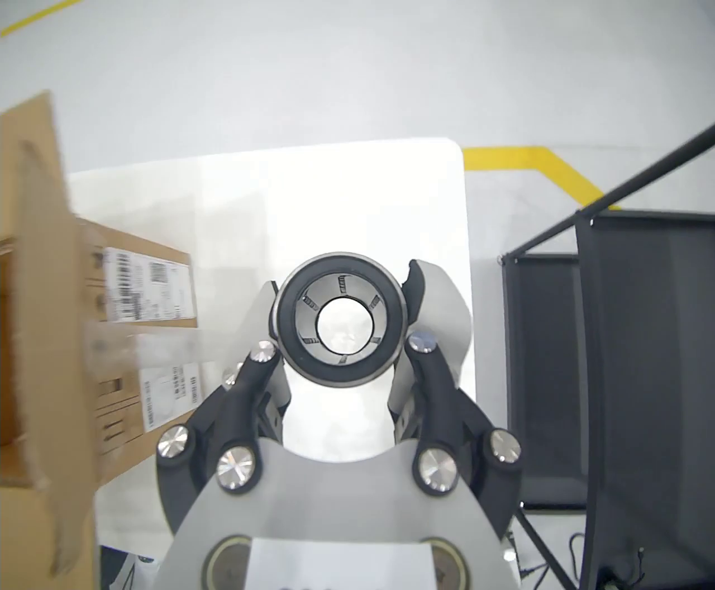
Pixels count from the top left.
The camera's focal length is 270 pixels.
In this image, is the surface at [568, 139] over 70 cm away from the camera?
a. Yes
b. No
a. Yes
What's the depth to the surface at [448, 330]?
a. 9.1 cm
b. 5.0 cm
a. 9.1 cm
Depth of the surface at [442, 331] from the viewer?
a. 20.0 cm
b. 9.1 cm
c. 43.9 cm
d. 96.4 cm
b. 9.1 cm
Who's farther from the camera here, the surface at [198, 103] or the surface at [164, 313]?
a. the surface at [198, 103]
b. the surface at [164, 313]
a. the surface at [198, 103]
Estimate the camera's range to the surface at [238, 100].
a. 33.6 cm
b. 122.8 cm
c. 51.8 cm
d. 79.7 cm
b. 122.8 cm
